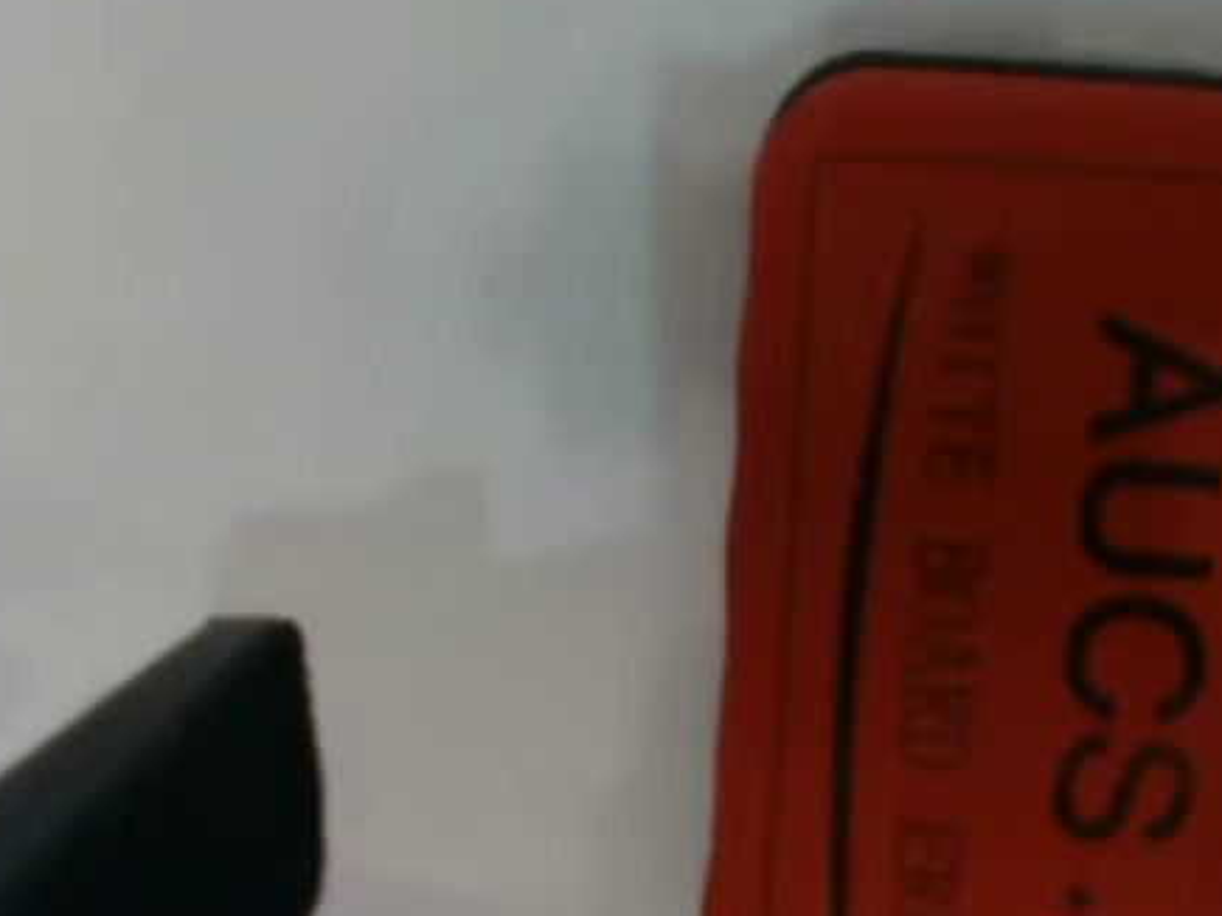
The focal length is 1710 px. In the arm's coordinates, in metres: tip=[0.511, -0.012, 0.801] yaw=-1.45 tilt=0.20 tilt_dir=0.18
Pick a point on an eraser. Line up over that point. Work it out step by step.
Eraser: at (1071, 538)
Where the gripper would land: (883, 486)
Error right in the image ~ 0.018 m
Error up in the image ~ -0.005 m
Image right, in the arm's axes = (cos(yaw), sin(yaw)) = (cos(-1.45), sin(-1.45)) = (0.121, -0.993)
Image up, in the arm's axes = (-sin(yaw), cos(yaw)) = (0.993, 0.121)
Move = error right * image right + error up * image up = 0.018 * (0.121, -0.993) + (-0.005) * (0.993, 0.121) = (-0.003, -0.018) m
New position = tip + move = (0.511, -0.012) + (-0.003, -0.018) = (0.508, -0.030) m
Length of the move = sqrt((-0.003)**2 + (-0.018)**2) = 0.018 m
Lined up already (within 0.02 m)? 0.018 < 0.02, so yes
